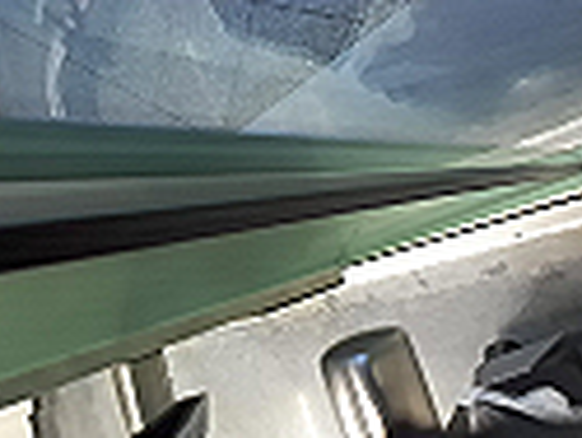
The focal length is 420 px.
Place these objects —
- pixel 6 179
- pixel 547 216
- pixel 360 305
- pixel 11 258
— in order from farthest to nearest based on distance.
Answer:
1. pixel 360 305
2. pixel 547 216
3. pixel 6 179
4. pixel 11 258

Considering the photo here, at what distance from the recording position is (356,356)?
20.4 cm

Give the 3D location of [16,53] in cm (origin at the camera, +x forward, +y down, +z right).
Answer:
(16.5, -6.6, -10.9)

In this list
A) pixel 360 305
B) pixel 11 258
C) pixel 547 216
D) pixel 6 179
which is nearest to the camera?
pixel 11 258

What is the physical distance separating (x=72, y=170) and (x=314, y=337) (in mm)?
1417

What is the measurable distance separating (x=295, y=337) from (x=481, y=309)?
27.40 inches

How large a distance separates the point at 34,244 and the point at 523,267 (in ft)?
3.560

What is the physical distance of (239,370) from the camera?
179.6 cm

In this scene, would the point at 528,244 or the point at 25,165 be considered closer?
the point at 25,165

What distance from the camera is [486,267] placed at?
1.062m

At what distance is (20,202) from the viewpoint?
0.419 ft

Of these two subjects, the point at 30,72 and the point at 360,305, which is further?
the point at 360,305

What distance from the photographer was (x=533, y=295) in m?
0.992

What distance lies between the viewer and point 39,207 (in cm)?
13.0

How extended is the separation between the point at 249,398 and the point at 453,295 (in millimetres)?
1048

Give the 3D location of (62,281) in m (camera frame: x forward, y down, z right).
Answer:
(0.150, 0.023, -0.082)

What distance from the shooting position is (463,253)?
1.098 m

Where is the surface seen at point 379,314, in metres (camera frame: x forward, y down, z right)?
(1.294, 0.293, 0.271)

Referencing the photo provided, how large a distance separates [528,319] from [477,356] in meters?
0.172

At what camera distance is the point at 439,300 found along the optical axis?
1.157 m

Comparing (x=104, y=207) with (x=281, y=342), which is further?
(x=281, y=342)

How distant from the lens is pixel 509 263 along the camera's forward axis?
102.1 centimetres

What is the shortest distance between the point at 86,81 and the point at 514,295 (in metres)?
1.083
